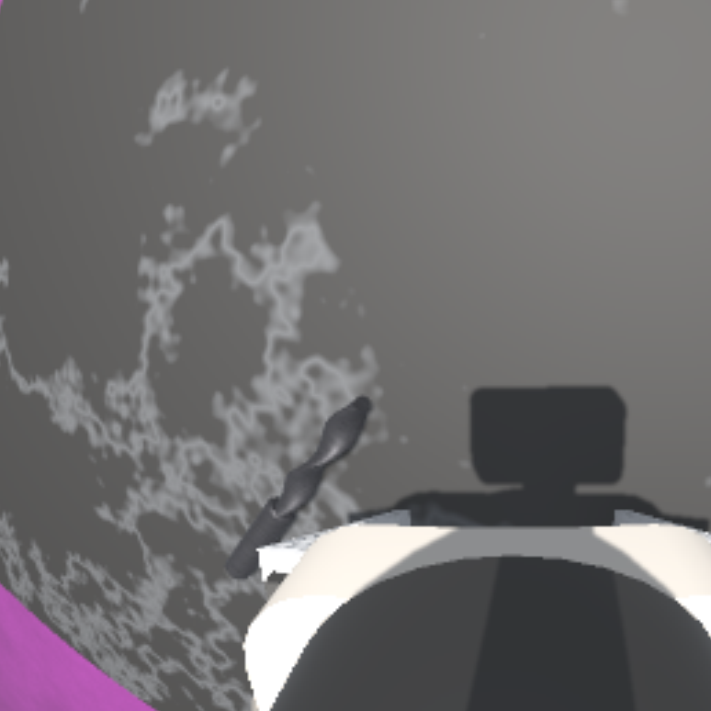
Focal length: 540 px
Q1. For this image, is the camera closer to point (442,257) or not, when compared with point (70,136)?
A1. yes

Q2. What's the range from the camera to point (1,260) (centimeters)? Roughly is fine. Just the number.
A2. 25

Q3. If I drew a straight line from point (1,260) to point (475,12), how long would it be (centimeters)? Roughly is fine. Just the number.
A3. 25

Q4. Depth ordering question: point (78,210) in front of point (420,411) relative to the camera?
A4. no

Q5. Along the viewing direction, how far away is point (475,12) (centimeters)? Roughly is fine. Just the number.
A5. 13

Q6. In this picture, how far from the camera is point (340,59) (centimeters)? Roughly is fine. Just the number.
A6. 15

